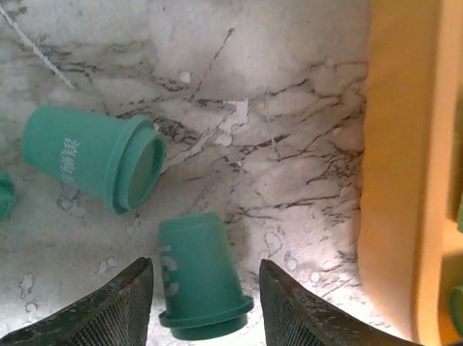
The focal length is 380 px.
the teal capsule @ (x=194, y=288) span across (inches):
1.1
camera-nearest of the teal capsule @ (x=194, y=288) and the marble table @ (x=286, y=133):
teal capsule
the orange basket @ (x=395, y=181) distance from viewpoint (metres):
0.117
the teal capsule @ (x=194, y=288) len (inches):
1.7
